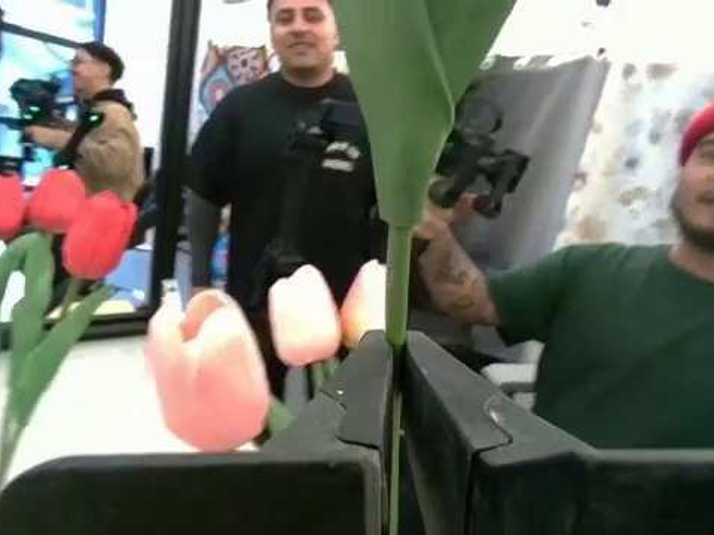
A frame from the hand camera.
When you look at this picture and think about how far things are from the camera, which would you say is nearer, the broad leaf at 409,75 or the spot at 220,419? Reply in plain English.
Of the broad leaf at 409,75 and the spot at 220,419, the shallower in depth is the broad leaf at 409,75.
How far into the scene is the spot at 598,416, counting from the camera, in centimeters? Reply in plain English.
The spot at 598,416 has a depth from the camera of 74.7 centimetres.
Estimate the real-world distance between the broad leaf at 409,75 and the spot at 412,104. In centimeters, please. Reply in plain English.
Taking depth into account, the broad leaf at 409,75 and the spot at 412,104 are 0.5 centimetres apart.
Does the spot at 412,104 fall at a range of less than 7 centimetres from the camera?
No.
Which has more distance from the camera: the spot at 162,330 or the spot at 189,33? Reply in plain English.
Out of the spot at 189,33 and the spot at 162,330, the one further from the camera is the spot at 189,33.
